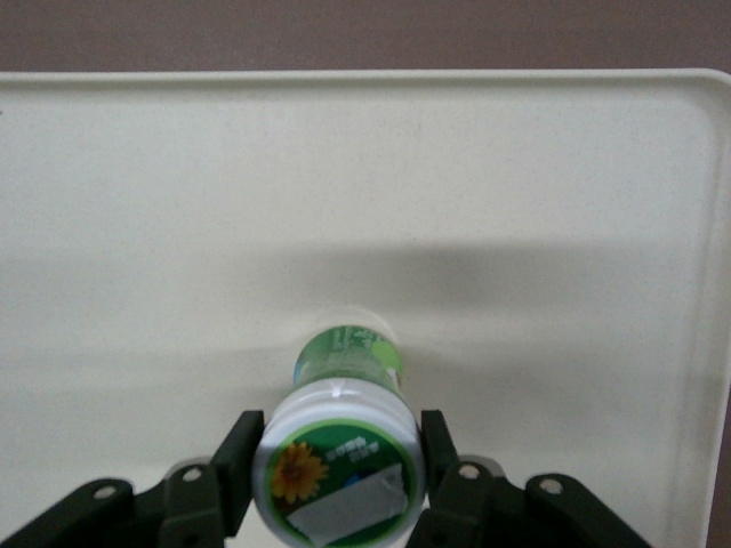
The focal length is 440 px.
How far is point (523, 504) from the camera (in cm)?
10.0
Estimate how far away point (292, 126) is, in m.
0.193
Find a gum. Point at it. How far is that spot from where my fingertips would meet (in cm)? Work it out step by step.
Where the fingertips would meet: pixel (343, 425), depth ≈ 15.5 cm
Gum: pixel (344, 446), depth ≈ 13.0 cm
Ahead = object depth - fingertip depth = 13.0 - 15.5 = -2.5 cm
Right of the fingertips ≈ 0.2 cm
Down from the fingertips ≈ -0.2 cm
Distance = √(ahead² + right² + down²) = √((-2.5)² + 0.2² + (-0.2)²) = 2.5 cm
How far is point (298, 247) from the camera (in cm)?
20.3
